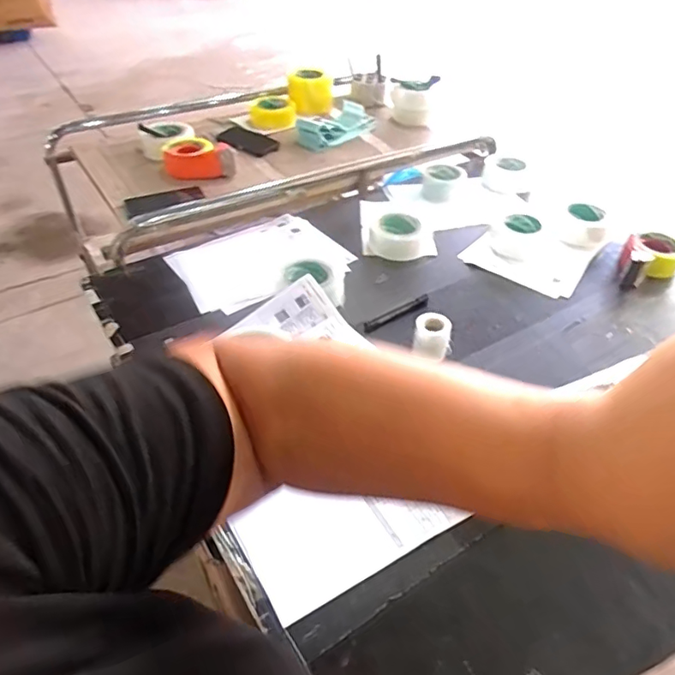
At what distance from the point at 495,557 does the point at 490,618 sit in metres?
0.068

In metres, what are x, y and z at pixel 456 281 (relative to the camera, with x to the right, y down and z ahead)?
(0.237, -0.111, 1.051)

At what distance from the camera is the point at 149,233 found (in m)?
1.150

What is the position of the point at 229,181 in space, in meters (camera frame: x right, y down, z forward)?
(-0.264, -0.382, 1.319)

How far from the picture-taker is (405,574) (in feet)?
1.944

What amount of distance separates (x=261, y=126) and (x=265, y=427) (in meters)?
1.478

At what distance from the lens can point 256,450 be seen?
0.292 m

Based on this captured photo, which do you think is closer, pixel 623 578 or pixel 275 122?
pixel 623 578

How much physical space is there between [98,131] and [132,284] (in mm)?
670

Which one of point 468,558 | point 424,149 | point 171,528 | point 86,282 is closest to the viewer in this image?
point 171,528

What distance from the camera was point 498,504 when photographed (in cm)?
21.7

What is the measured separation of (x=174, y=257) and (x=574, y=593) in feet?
3.092

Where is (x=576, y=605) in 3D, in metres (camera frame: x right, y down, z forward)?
(0.254, 0.284, 0.543)

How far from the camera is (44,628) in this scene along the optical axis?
17.8 cm

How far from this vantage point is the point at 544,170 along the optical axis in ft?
4.515

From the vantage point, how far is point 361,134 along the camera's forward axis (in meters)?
1.526

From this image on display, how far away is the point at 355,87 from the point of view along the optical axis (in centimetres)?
168.6

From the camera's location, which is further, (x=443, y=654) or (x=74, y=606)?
(x=443, y=654)

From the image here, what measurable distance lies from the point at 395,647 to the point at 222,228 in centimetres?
96.1

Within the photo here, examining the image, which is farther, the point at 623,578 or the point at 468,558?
the point at 468,558

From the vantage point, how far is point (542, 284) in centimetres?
104.1

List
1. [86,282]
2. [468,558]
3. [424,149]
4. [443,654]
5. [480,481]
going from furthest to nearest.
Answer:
[424,149] → [86,282] → [468,558] → [443,654] → [480,481]

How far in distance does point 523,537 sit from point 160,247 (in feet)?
3.143
